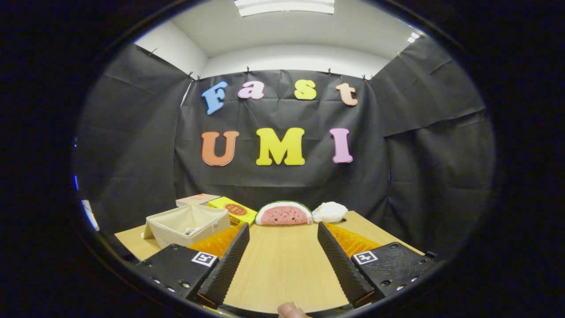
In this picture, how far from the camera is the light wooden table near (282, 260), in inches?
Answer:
14.1 inches
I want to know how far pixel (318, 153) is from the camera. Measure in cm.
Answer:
103.8 centimetres
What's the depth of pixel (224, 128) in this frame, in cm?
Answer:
106.6 centimetres
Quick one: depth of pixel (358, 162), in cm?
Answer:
101.6 centimetres
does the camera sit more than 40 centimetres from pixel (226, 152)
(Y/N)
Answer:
Y
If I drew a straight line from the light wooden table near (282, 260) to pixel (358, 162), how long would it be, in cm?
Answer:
95.0 centimetres
